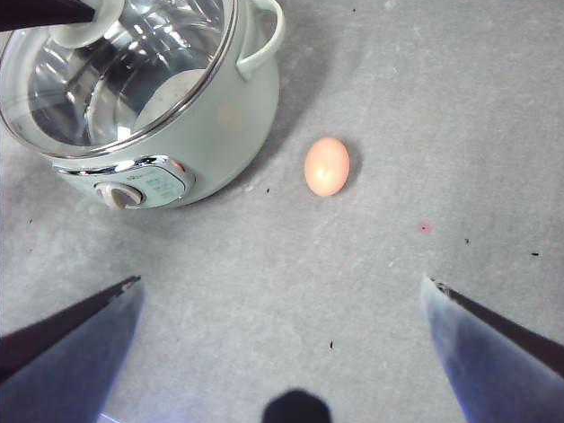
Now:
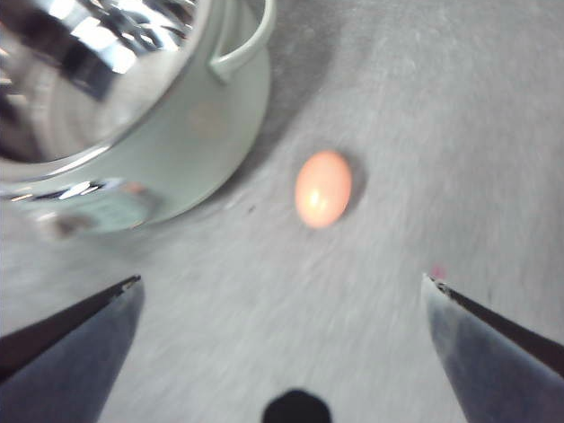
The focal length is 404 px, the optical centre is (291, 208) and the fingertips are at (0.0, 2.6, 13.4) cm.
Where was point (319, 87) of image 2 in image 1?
[319, 92]
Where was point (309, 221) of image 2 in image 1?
[316, 192]
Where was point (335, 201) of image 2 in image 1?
[338, 174]
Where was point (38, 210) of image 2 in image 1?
[95, 183]
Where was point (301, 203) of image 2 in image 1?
[309, 179]
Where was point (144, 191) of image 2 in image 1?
[183, 169]
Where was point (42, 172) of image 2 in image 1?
[97, 151]
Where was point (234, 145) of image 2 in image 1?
[253, 134]
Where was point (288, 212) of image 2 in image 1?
[299, 189]
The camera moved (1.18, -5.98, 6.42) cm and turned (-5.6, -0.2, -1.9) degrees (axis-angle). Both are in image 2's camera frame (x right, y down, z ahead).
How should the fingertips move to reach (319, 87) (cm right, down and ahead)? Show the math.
In image 1: (319, 92)
Lens distortion: small
Corrected for the turn = (319, 92) rotated by (5.6, 0.2, 1.9) degrees = (326, 49)
Shift in y = 49 - 87 = -38 px
Pixels from centre = 49 - 208 = -159 px
Depth = (focal length × move down - pixels from centre × move ahead) / shift = (404 × (-5.98) - (-159) × 6.42) / (-38) = (-2415.92 - (-1020.78)) / (-38) = -1395.14 / (-38) = 36.7 cm
Right of the camera = (x - centre x) × depth / focal length = (319 - 291) × 36.7 / 404 = 2.5 cm
Down from the camera = (y - centre y) × depth / focal length = (87 - 208) × 36.7 / 404 = -11.0 cm
Offset = (right, down, depth) - fingertips = (2.5, -11.0, 36.7) - (0.0, 2.6, 13.4) = (2.5, -13.6, 23.3) cm
Between the fingers? no
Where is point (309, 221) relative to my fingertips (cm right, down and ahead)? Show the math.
In image 1: (316, 192)
Lens distortion: small
Corrected for the turn = (316, 192) rotated by (5.6, 0.2, 1.9) degrees = (319, 153)
Shift in y = 153 - 221 = -68 px
Pixels from centre = 153 - 208 = -55 px
Depth = (focal length × move down - pixels from centre × move ahead) / shift = (404 × (-5.98) - (-55) × 6.42) / (-68) = (-2415.92 - (-353.1)) / (-68) = -2062.82 / (-68) = 30.3 cm
Right of the camera = (x - centre x) × depth / focal length = (309 - 291) × 30.3 / 404 = 1.3 cm
Down from the camera = (y - centre y) × depth / focal length = (221 - 208) × 30.3 / 404 = 1.0 cm
Offset = (right, down, depth) - fingertips = (1.3, 1.0, 30.3) - (0.0, 2.6, 13.4) = (1.3, -1.6, 16.9) cm
Between the fingers? no
